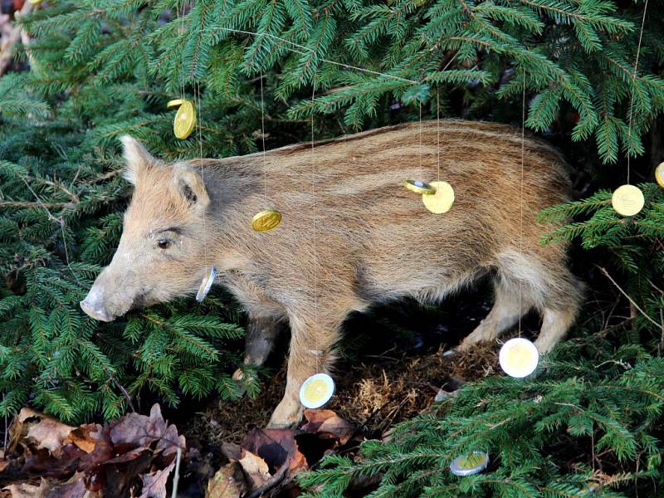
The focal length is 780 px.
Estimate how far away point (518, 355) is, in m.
2.62
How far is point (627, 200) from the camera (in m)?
2.79
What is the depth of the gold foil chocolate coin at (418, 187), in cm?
264.8
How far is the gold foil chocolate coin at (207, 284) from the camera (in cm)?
311.3
